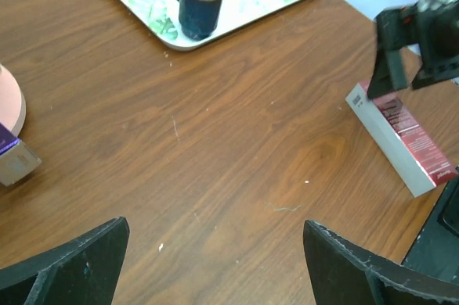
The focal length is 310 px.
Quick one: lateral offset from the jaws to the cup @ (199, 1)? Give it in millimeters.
34mm left
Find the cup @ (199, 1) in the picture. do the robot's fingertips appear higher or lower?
lower
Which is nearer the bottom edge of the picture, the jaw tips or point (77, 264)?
point (77, 264)
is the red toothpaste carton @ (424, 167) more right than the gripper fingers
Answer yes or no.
yes
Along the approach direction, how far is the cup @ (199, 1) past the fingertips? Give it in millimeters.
389mm
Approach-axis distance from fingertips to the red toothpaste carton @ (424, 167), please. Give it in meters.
0.213m
